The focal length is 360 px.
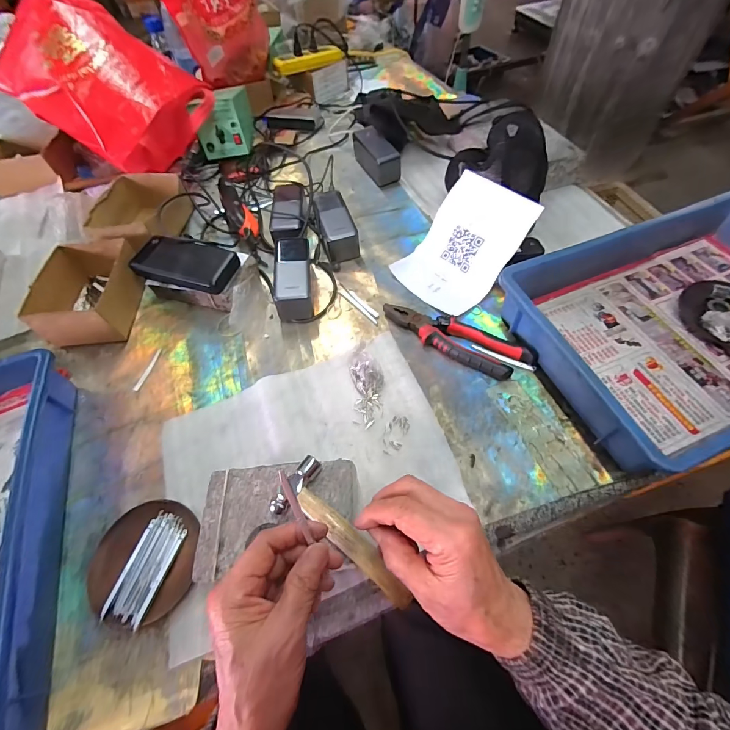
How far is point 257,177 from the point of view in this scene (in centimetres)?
73.3

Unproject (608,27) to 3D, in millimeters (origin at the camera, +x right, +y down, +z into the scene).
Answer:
(802, -1114, 1202)

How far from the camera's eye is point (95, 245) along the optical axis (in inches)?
22.81

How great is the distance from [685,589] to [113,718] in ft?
2.28

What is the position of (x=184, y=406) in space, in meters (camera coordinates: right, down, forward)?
(-0.245, 0.057, 0.493)

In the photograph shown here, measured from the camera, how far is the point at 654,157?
62.80 inches

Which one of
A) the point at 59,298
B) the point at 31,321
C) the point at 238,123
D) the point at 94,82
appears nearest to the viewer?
the point at 31,321

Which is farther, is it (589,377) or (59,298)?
(59,298)

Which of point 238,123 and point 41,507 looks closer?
point 41,507

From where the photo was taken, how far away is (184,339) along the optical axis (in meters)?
0.55

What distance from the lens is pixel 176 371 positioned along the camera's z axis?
52.3cm

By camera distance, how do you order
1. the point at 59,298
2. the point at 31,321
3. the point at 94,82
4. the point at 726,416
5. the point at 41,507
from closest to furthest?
the point at 41,507 < the point at 726,416 < the point at 31,321 < the point at 59,298 < the point at 94,82

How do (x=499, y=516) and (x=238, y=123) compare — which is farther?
(x=238, y=123)

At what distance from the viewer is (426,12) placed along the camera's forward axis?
6.009 ft

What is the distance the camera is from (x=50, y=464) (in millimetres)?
423

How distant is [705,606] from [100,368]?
35.49 inches

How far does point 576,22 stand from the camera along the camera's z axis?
127.2 centimetres

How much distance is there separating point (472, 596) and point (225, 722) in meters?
0.16

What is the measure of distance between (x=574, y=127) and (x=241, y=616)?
1.87 m

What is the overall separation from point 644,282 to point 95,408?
83.3cm

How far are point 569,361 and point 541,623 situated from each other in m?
0.28

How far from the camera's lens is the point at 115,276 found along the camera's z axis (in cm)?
53.9

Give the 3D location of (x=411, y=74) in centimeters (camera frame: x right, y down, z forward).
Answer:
(13.4, -83.4, 104.7)
